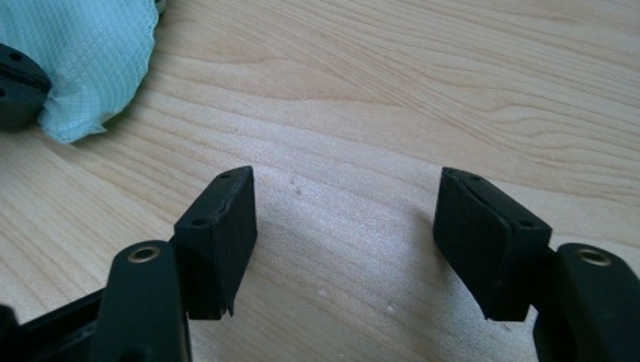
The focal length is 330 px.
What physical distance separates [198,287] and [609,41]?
0.20 metres

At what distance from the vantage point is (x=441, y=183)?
8.9cm

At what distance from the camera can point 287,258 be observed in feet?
0.34

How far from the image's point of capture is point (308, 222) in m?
0.11

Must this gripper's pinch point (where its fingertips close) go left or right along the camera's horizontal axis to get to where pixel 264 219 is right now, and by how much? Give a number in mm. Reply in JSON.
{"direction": "left", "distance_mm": 27}

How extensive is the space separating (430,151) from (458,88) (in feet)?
0.12

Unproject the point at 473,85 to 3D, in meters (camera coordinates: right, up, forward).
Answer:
(0.065, 0.041, 0.139)

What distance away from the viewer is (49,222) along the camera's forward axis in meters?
0.11

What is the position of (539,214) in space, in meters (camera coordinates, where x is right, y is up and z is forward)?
(0.074, -0.012, 0.109)

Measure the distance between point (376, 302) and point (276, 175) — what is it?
0.175 ft

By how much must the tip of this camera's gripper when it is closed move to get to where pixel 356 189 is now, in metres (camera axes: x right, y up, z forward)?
(0.004, 0.004, 0.002)

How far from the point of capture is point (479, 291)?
0.241 ft

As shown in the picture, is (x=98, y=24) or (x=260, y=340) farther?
(x=98, y=24)

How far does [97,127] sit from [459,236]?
5.03 inches

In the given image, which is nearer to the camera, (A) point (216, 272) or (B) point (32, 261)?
(A) point (216, 272)

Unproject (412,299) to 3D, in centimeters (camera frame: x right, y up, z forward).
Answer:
(2.7, -3.5, 9.6)

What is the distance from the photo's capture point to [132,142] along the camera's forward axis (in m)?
0.12

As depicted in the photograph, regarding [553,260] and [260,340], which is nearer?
[553,260]

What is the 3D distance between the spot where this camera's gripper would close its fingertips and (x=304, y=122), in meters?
0.04

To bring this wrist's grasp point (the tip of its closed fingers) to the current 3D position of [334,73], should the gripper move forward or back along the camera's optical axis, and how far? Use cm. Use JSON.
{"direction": "forward", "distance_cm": 2.9}

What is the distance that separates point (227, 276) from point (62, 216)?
0.08 m

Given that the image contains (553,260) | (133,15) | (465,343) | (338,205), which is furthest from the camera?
(133,15)

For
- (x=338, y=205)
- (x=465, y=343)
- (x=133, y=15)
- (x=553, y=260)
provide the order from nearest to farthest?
(x=553, y=260) → (x=465, y=343) → (x=338, y=205) → (x=133, y=15)

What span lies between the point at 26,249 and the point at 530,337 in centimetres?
15.4

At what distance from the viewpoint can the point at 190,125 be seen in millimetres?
127

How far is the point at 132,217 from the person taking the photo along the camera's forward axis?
0.11 metres

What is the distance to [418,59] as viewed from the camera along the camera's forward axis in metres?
0.15
